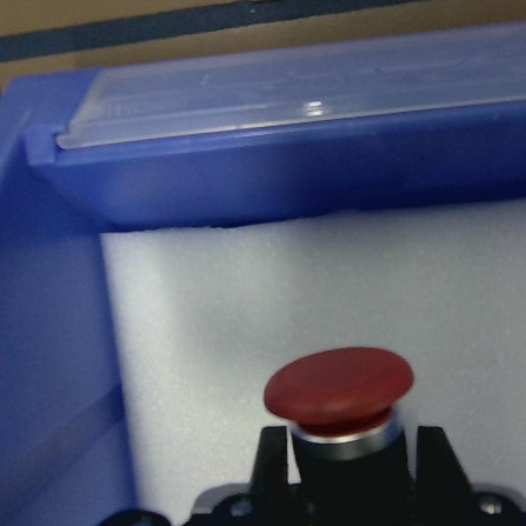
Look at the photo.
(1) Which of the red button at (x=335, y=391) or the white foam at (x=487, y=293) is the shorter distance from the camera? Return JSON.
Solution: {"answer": "red button"}
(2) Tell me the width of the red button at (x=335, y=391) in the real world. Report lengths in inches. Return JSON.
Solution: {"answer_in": 1.4}
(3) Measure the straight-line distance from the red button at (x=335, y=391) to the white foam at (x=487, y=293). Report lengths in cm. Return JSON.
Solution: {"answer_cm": 8.5}
